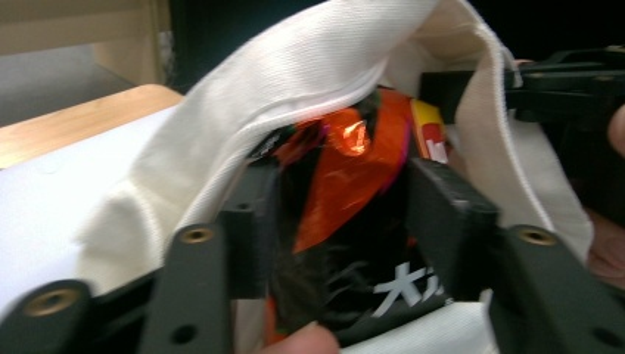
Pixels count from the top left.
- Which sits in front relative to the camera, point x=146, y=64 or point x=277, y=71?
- point x=277, y=71
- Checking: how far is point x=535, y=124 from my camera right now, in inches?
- ~5.9 inches
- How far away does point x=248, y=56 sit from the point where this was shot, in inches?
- ~3.9 inches
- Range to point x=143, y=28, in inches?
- ~60.8 inches
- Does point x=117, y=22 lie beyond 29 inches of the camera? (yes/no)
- yes
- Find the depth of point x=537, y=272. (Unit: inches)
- ~2.3 inches
